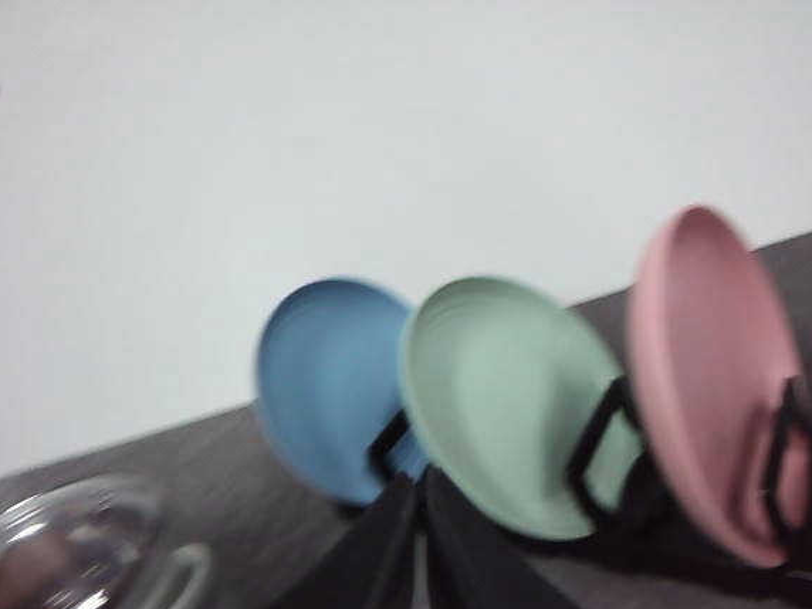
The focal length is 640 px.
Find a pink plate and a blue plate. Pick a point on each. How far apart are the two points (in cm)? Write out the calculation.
Pink plate: at (713, 351), depth ≈ 40.2 cm
Blue plate: at (325, 365), depth ≈ 55.7 cm
Offset in the image plane ≈ 26.5 cm
Depth offset = 55.7 − 40.2 = 15.5 cm
Total distance = √(offset in the image plane² + depth offset²) = √(26.5² + 15.5²) = 30.7 cm
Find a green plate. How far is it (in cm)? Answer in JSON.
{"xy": [506, 372], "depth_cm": 49.6}
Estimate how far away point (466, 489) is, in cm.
39.6
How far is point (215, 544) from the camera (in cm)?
61.3
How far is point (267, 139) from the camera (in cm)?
72.5
